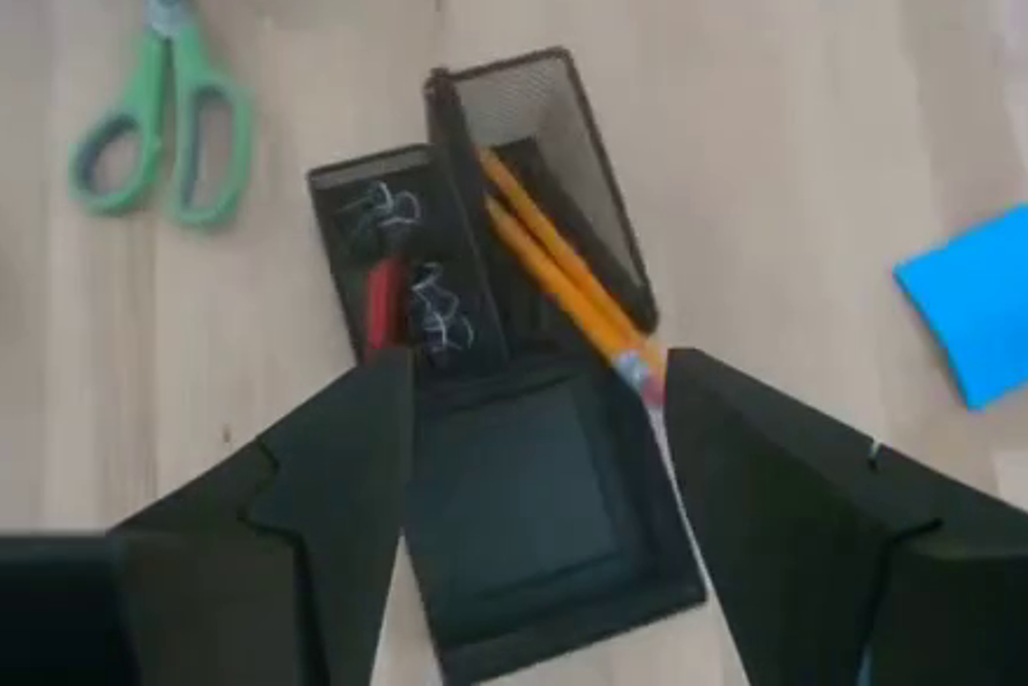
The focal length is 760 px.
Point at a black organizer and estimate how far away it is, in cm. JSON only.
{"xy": [551, 549], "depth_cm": 32.6}
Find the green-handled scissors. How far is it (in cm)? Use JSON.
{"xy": [169, 40], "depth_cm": 36.2}
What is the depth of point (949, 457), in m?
0.346
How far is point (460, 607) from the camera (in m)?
0.318
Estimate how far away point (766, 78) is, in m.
0.378
